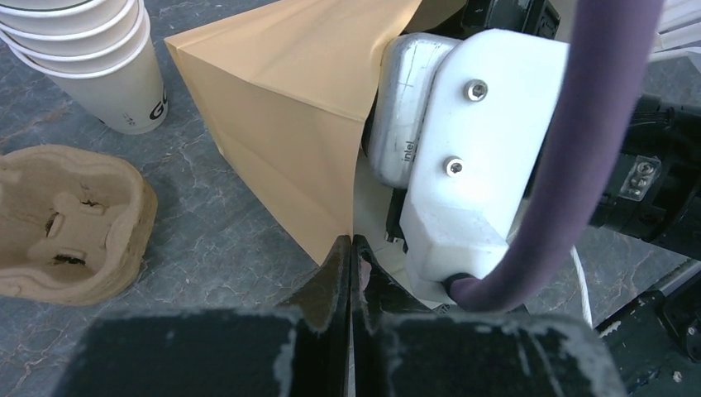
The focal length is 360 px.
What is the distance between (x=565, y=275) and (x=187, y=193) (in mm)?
416

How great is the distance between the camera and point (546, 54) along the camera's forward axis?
0.284 ft

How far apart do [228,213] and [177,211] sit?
0.150 feet

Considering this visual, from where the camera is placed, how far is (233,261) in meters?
0.33

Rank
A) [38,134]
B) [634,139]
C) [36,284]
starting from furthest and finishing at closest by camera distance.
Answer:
1. [38,134]
2. [36,284]
3. [634,139]

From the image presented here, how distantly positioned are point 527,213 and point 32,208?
337mm

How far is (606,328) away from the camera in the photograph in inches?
15.59

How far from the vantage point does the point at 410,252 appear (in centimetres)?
9.2

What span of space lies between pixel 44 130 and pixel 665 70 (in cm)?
82.5

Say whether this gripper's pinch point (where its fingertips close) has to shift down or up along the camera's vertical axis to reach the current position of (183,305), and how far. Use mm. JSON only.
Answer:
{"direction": "down", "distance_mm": 73}

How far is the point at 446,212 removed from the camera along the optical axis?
9.4 centimetres

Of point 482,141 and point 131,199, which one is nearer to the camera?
point 482,141

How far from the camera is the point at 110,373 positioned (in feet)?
0.10

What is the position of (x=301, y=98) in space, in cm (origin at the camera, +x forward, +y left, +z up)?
(12.5, 1.9, 3.6)

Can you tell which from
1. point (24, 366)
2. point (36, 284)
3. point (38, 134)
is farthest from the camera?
point (38, 134)

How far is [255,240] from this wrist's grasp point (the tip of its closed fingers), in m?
0.21

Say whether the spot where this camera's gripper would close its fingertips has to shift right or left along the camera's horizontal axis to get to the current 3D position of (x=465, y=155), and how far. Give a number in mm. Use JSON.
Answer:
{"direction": "right", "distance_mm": 31}

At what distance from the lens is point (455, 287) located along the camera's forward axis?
79 millimetres

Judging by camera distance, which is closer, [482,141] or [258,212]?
[482,141]

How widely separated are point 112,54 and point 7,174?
0.377 ft

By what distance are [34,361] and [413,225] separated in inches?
13.45

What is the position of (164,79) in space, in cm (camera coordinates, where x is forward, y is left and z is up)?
(36.9, 19.9, 12.5)

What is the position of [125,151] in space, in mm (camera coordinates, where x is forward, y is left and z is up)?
(337, 220, 46)

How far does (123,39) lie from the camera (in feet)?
0.74

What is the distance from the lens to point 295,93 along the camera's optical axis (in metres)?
0.13

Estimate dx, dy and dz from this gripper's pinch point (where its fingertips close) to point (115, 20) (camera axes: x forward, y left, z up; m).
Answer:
(0.060, 0.141, 0.125)
